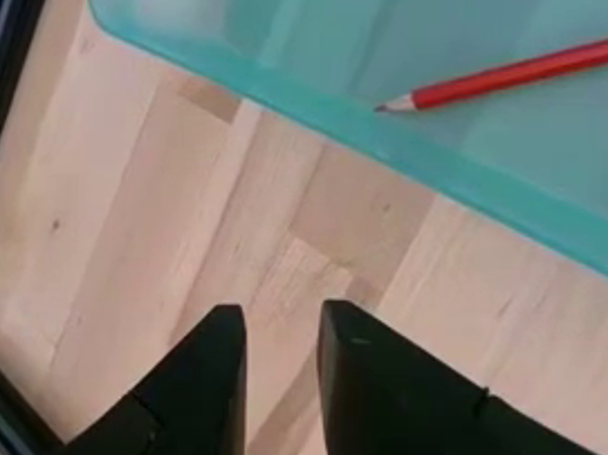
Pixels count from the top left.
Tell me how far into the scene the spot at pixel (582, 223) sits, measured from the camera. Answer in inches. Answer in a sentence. The z-distance from the camera to the spot at pixel (582, 223) is 9.5 in.
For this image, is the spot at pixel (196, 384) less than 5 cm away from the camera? no
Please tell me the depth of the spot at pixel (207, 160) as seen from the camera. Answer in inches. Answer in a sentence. The distance between the lens and the spot at pixel (207, 160) is 12.5 in.
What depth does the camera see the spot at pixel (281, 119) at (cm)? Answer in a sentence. The spot at pixel (281, 119) has a depth from the camera of 29.8 cm.
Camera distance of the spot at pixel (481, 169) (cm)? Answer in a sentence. Seen from the camera, the spot at pixel (481, 169) lies at a depth of 25.6 cm.
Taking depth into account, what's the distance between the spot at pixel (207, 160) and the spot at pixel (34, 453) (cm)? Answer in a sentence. Measured point to point, the spot at pixel (207, 160) and the spot at pixel (34, 453) are 17.6 cm apart.
